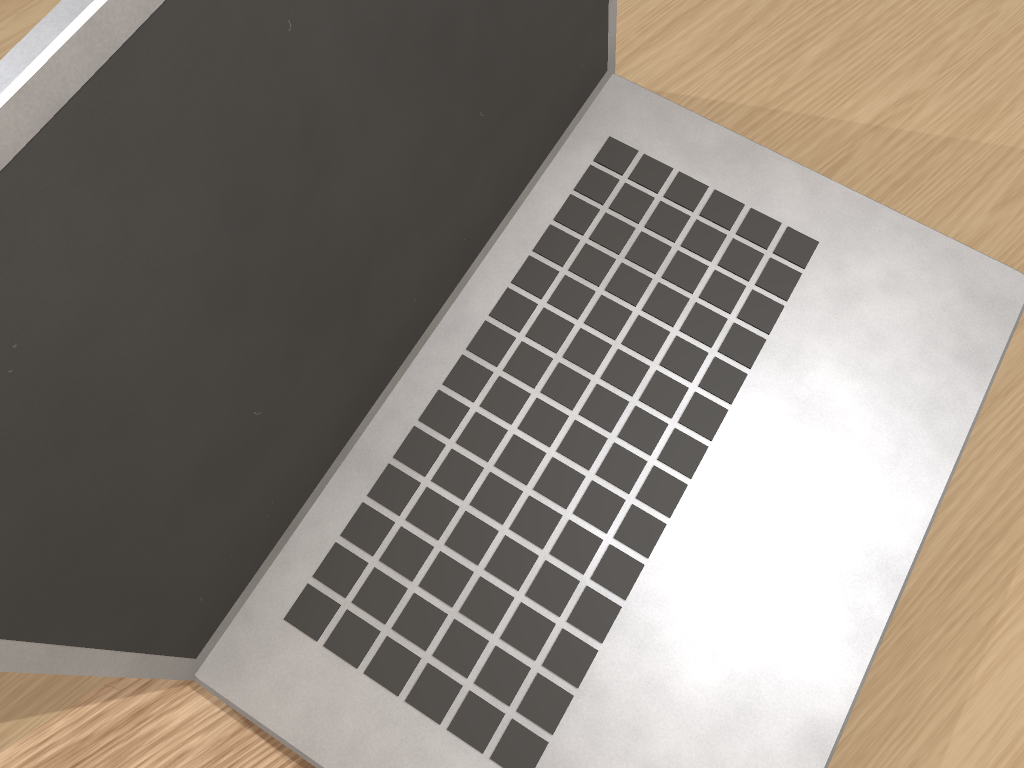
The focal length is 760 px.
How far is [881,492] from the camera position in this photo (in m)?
0.317

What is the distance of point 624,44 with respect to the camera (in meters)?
0.405

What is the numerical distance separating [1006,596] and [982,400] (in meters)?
0.082

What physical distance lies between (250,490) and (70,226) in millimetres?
129

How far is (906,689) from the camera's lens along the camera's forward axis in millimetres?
304

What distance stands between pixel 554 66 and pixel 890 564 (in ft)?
0.808

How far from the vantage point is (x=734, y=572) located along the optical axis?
0.306 metres

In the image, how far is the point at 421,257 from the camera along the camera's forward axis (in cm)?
29.5

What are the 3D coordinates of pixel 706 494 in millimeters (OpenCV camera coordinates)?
(81, 46, 316)

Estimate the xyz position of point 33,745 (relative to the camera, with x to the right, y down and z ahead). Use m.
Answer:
(-0.185, 0.140, 0.295)

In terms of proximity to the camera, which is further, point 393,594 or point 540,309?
point 540,309

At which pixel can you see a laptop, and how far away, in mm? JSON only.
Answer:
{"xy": [458, 388], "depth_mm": 329}

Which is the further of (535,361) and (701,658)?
(535,361)

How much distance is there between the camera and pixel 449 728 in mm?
286

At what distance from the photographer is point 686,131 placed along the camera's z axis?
0.373 metres

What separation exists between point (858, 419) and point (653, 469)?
9.2 cm

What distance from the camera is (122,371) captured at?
0.187 metres

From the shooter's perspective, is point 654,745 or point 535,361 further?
point 535,361
